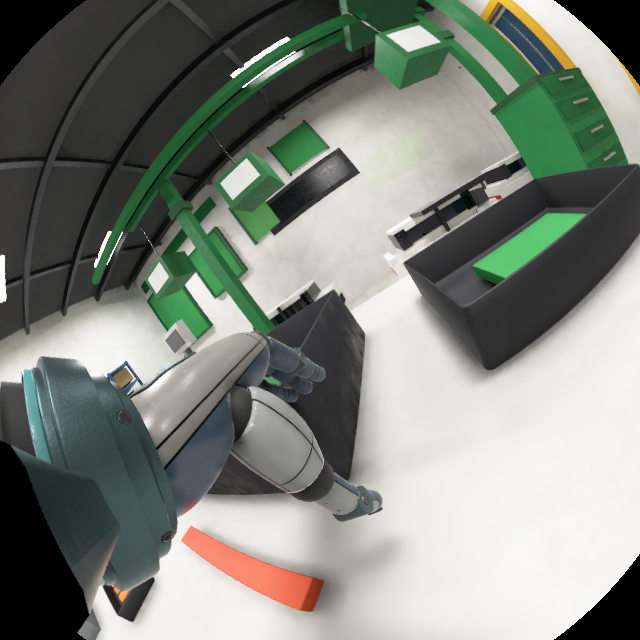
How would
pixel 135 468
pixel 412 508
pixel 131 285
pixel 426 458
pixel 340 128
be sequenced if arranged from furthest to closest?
pixel 131 285 → pixel 340 128 → pixel 426 458 → pixel 412 508 → pixel 135 468

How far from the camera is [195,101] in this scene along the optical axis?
2094mm

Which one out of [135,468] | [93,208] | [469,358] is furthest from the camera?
[93,208]

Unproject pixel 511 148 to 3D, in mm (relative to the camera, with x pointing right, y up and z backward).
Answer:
(4060, 3636, -2943)

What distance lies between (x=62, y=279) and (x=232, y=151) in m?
4.41

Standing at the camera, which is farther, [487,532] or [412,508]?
[412,508]

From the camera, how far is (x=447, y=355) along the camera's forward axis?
292 millimetres

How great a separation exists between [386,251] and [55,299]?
734.7 cm

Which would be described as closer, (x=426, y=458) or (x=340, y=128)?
(x=426, y=458)

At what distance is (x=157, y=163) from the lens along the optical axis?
205.9 cm

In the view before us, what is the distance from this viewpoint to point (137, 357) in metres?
4.89

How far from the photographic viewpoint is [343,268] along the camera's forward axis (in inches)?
188.85

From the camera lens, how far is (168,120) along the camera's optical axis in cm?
209.9

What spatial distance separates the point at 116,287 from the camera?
16.693 feet

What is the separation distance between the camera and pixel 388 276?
183.23 inches

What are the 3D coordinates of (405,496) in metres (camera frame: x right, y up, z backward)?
(0.075, -0.156, -0.161)

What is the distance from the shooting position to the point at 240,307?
3190mm

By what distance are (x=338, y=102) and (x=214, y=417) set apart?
224.87 inches

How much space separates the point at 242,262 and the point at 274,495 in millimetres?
5285

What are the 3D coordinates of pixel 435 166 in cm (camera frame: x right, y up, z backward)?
(231.8, 308.0, -371.6)

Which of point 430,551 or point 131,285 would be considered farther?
point 131,285

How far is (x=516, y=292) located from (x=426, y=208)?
2150 mm

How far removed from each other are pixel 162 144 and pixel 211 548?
176.98 inches
